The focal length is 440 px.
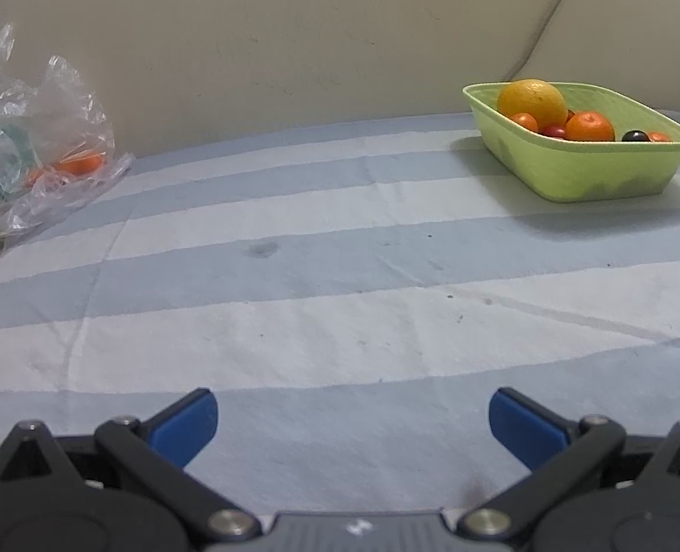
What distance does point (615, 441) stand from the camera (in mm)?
75

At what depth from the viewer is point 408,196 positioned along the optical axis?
0.315 meters

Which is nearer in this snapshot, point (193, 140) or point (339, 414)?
point (339, 414)

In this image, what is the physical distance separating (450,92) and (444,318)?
359 mm

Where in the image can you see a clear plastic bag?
[28,148]

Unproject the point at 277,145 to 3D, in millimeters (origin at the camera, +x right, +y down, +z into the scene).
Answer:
(-67, -138, 442)

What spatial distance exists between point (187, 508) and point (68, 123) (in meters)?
0.498

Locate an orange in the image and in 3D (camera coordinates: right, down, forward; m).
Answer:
(80, 163), at (-0.295, -0.129, 0.419)

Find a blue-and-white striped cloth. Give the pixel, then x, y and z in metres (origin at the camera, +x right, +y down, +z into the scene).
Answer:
(349,271), at (0.005, -0.003, 0.257)

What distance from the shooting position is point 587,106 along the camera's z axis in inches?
14.81

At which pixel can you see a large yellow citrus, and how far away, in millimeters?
[532,102], 320 millimeters

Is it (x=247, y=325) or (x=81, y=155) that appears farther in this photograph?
(x=81, y=155)

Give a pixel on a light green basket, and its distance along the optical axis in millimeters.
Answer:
(606, 177), 263 millimeters

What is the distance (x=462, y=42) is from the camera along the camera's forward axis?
432mm

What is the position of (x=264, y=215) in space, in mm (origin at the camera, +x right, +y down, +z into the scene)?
(-57, -45, 321)

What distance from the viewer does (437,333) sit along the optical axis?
21.0cm

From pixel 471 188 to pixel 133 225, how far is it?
0.279 metres

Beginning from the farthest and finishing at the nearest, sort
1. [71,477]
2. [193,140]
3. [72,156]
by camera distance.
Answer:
[193,140]
[72,156]
[71,477]

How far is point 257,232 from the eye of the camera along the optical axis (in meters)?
0.302

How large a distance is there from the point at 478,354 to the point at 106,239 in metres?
0.307

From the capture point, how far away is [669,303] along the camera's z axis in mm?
198

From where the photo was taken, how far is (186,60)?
42.8 centimetres
